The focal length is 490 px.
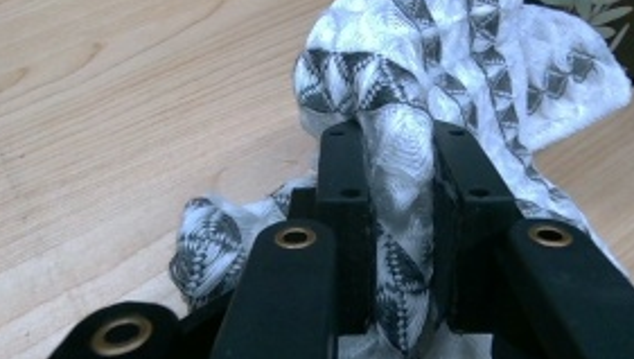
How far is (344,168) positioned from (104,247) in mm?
126

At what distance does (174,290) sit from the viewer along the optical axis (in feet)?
0.574

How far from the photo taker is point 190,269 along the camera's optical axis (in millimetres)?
101

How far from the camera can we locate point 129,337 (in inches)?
2.52

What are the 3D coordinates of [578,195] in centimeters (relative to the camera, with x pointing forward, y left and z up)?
(19.7, -11.0, -0.7)

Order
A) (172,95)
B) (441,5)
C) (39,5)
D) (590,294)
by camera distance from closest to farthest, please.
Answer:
(590,294) → (441,5) → (172,95) → (39,5)

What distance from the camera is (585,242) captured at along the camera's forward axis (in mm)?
70

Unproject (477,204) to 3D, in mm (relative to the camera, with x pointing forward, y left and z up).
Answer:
(78, -26, -4)

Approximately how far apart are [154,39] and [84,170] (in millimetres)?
78

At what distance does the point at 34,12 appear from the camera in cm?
25.2

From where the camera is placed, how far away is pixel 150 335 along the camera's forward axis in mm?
63

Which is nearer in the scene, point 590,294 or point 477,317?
point 590,294

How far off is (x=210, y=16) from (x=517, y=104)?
170mm

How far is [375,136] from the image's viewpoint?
0.103 m

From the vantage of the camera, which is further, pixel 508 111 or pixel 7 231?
pixel 7 231

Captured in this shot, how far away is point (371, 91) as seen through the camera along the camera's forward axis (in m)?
0.107

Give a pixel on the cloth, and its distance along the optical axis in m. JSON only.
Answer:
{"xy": [468, 32], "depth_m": 0.134}
